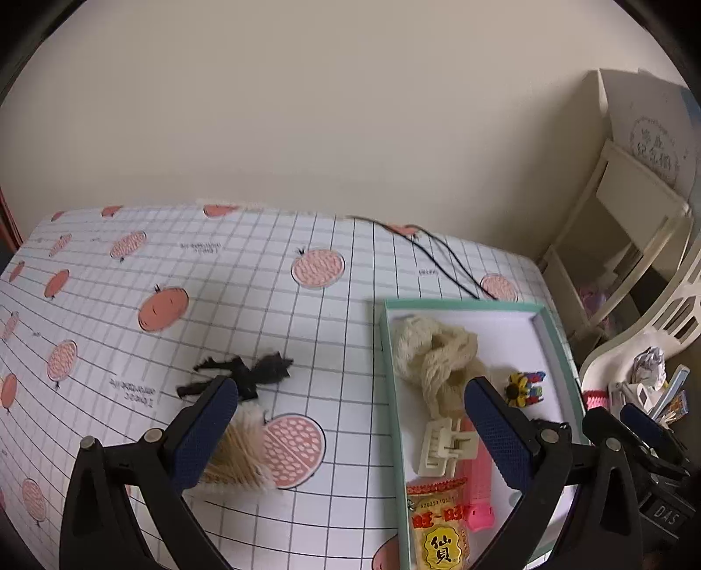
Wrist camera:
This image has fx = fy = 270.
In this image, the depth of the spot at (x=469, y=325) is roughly 297 mm.
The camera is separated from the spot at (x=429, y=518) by 152 mm.
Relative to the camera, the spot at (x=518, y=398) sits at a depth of 220 mm.
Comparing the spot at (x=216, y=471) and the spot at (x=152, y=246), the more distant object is the spot at (x=152, y=246).
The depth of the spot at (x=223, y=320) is 272 mm.
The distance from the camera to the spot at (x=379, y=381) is 253 mm.
